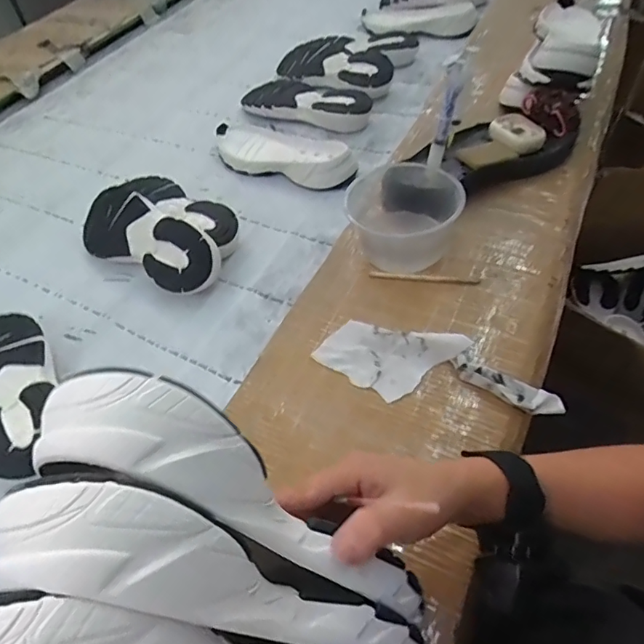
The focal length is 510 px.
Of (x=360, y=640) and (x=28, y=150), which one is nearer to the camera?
(x=360, y=640)

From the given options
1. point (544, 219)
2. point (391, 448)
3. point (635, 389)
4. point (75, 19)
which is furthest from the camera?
point (75, 19)

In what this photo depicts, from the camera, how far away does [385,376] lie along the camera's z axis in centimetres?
51.1

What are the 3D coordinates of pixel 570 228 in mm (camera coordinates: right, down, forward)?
(311, -117, 633)

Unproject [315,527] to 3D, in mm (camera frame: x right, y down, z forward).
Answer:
(-4, 107, 263)

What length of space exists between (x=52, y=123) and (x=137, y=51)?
346 millimetres

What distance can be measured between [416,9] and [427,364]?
1.06m

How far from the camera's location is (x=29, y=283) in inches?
28.15

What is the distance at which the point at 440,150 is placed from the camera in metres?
0.62

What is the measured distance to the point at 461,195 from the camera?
581 millimetres

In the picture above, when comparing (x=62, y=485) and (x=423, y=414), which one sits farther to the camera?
(x=423, y=414)

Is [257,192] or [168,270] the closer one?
[168,270]

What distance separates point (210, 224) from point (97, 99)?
62.9 cm

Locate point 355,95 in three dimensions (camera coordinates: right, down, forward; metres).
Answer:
(0.061, -0.413, 0.933)

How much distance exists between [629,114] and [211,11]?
104.6cm

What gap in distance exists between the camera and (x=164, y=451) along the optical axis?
21.6cm

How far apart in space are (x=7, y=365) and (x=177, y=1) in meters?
1.30

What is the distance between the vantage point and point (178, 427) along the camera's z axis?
222mm

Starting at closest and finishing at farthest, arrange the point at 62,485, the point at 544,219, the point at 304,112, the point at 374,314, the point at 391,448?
the point at 62,485 → the point at 391,448 → the point at 374,314 → the point at 544,219 → the point at 304,112

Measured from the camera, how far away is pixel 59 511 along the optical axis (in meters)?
0.20

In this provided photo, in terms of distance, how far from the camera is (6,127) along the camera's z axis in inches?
40.28

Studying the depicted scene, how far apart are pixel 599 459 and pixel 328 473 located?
0.672ft

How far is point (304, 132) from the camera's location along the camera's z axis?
36.94 inches
